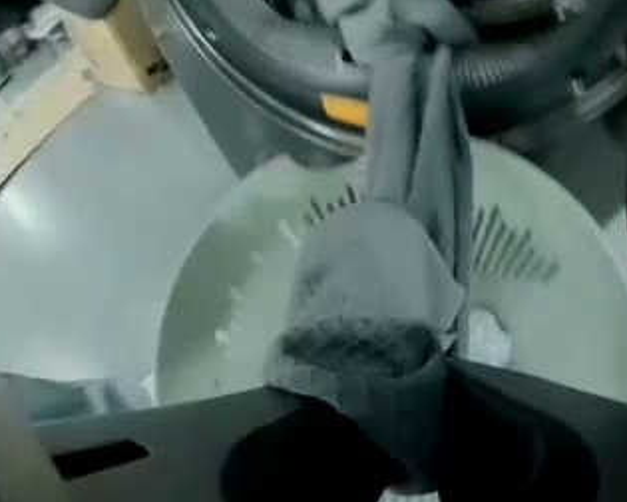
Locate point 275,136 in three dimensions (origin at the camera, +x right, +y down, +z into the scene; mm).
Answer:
(-54, -145, 385)

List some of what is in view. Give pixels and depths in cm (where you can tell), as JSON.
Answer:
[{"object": "basket", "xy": [582, 297], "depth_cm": 17.5}, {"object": "grey garment", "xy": [418, 158]}]

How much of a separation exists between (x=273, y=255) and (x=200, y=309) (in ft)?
0.30

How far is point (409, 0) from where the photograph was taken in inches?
7.15

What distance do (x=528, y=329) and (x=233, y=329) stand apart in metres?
0.32

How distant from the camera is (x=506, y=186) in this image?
0.22 metres

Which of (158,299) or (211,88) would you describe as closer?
(211,88)

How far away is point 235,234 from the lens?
0.894 ft

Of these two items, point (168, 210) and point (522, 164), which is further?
point (168, 210)

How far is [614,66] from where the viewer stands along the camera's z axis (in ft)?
0.36

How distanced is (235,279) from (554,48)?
0.33 m

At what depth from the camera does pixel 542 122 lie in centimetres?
18.2

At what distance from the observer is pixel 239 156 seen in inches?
20.06

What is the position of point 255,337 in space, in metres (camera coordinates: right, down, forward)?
(-0.059, 0.086, 0.313)

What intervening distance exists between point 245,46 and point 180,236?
455 millimetres

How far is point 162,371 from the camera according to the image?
0.701 ft

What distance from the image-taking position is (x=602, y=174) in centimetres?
17.9
